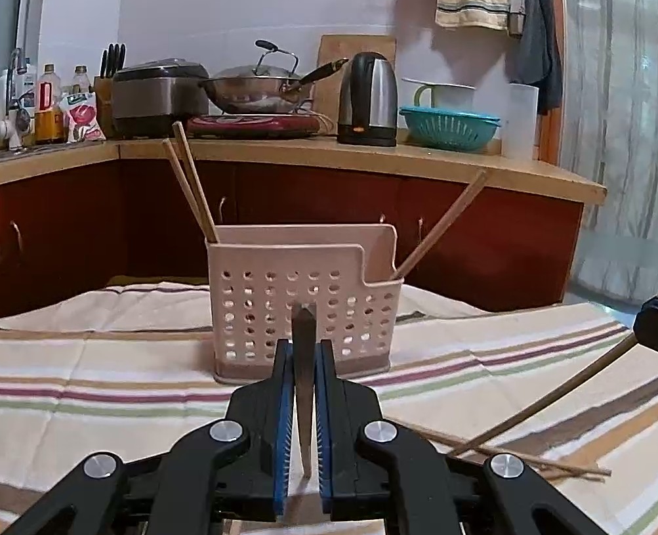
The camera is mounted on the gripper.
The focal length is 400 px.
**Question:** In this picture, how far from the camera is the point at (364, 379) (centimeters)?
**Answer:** 40.9cm

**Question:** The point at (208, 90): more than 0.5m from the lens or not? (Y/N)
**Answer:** Y

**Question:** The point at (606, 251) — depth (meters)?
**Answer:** 1.405m

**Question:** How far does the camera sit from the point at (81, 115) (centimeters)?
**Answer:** 101.5cm

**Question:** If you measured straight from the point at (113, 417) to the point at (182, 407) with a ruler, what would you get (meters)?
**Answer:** 0.067m

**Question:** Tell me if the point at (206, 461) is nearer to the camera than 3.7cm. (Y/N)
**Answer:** N

